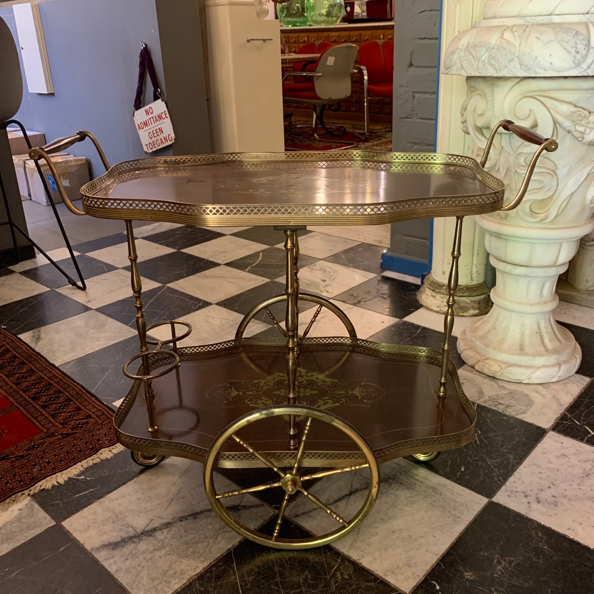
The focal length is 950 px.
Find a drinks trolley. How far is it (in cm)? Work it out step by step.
Location: (293, 369)
Edge pixels: (258, 540), (322, 152)
Size in the image = sqrt((322 - 258)^2 + (540 - 152)^2) = 393 px
True size ≈ 69.0 cm
Depth = focal length * true size / size in the image = 950 * 69.0 / 393 = 166.8 cm
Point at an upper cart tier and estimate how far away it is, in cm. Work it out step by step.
Location: (294, 189)
Edge pixels: (81, 192), (502, 186)
Size in the image = sqrt((502 - 81)^2 + (192 - 186)^2) = 421 px
True size ≈ 69.3 cm
Depth = focal length * true size / size in the image = 950 * 69.3 / 421 = 156.4 cm
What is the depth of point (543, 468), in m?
1.756
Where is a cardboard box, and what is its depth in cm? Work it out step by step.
Location: (66, 176)
Edge pixels: (29, 185), (88, 170)
Size in the image = sqrt((88 - 29)^2 + (185 - 170)^2) = 61 px
True size ≈ 25.4 cm
Depth = focal length * true size / size in the image = 950 * 25.4 / 61 = 395.6 cm
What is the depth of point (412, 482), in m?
1.729
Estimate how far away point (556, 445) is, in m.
1.822
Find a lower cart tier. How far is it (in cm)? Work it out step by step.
Location: (322, 385)
Edge pixels: (120, 406), (467, 400)
Size in the image = sqrt((467 - 120)^2 + (406 - 400)^2) = 347 px
True size ≈ 63.8 cm
Depth = focal length * true size / size in the image = 950 * 63.8 / 347 = 174.7 cm
